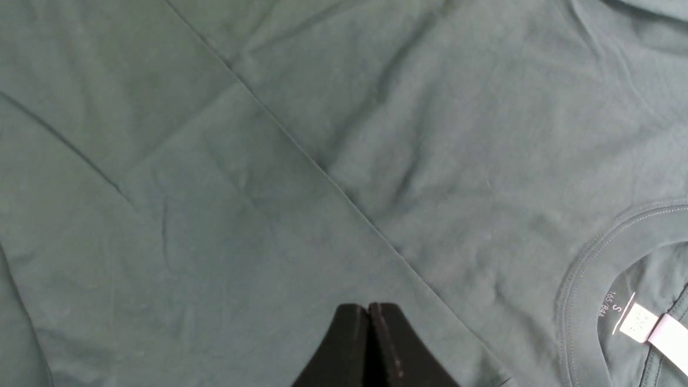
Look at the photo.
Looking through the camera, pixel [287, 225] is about 330 mm away.
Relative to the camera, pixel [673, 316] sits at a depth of 333 mm.
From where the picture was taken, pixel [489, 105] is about 354 mm away.
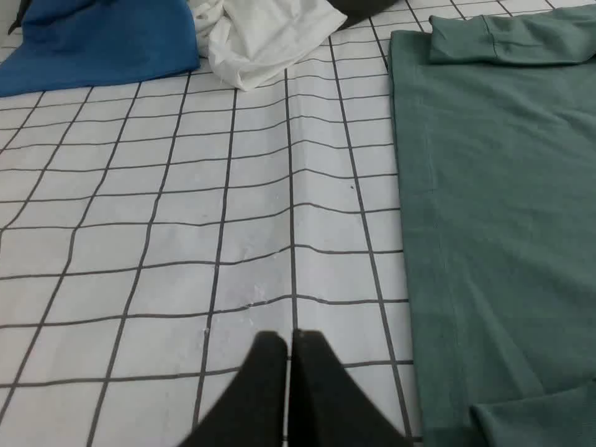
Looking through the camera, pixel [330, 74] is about 527 mm away.
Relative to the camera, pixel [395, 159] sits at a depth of 411 mm.
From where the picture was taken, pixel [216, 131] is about 465 mm away.
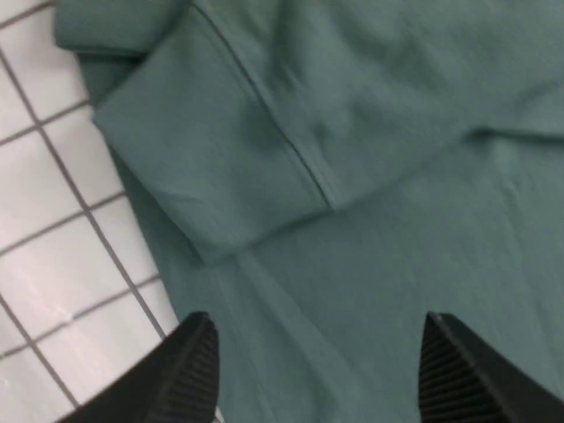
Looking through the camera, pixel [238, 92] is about 216 mm away.
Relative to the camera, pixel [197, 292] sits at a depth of 231 mm.
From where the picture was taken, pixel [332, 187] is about 222 mm away.
